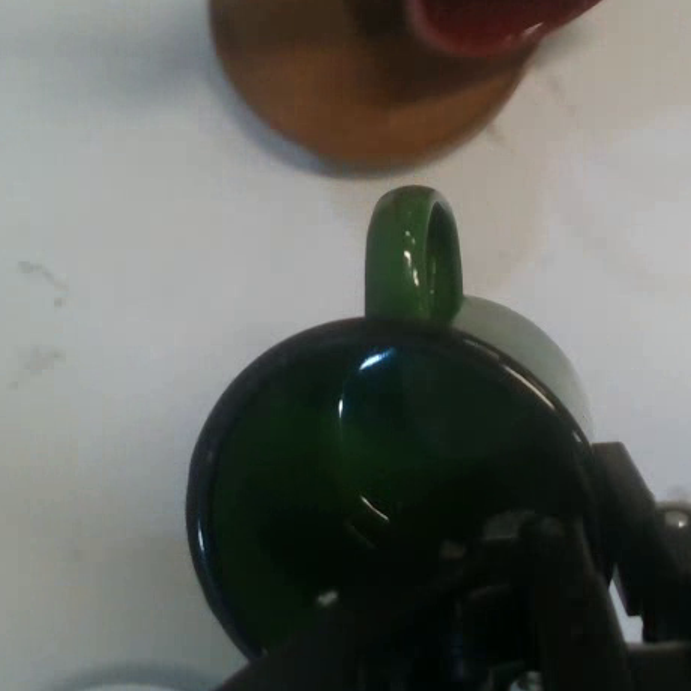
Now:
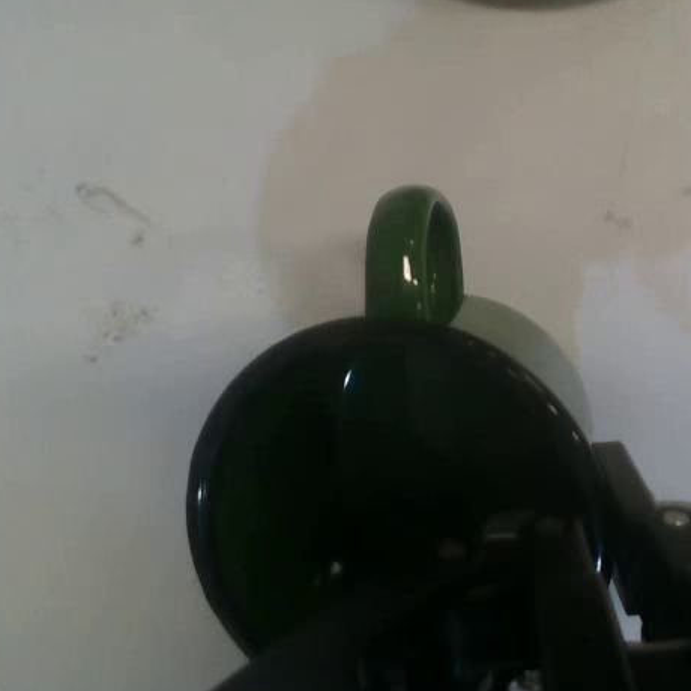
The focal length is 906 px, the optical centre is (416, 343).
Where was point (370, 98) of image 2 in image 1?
[245, 225]
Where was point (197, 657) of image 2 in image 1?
[80, 605]
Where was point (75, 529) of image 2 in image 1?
[3, 506]
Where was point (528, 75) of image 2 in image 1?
[346, 222]
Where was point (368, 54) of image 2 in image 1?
[247, 198]
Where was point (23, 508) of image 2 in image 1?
out of view
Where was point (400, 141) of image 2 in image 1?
[262, 255]
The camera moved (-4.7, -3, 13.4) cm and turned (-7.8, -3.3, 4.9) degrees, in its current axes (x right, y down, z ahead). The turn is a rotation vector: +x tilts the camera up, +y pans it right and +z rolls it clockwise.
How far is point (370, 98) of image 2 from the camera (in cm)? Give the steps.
Match in image 1: (245, 225)
Lens distortion: small
Without the rotation = (245, 225) rotated by (7.8, 3.3, -4.9) degrees = (280, 112)
Parallax in x = 280 - 370 = -90 px
Pixels from centre = 280 - 416 = -136 px
Depth = (focal length * move right - pixels from centre * move ahead) / parallax = (906 * (-4.7) - (-136) * 13.4) / (-90) = (-4258.2 - (-1822.4)) / (-90) = -2435.8 / (-90) = 27.1 cm
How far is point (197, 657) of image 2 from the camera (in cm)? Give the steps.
Match in image 1: (80, 605)
Lens distortion: small
Without the rotation = (80, 605) rotated by (7.8, 3.3, -4.9) degrees = (165, 496)
Parallax in y = 496 - 657 = -161 px
Pixels from centre = 496 - 343 = 153 px
Depth = (focal length * move down - pixels from centre * move ahead) / parallax = (906 * (-3) - 153 * 13.4) / (-161) = (-2718 - 2050.2) / (-161) = -4768.2 / (-161) = 29.6 cm
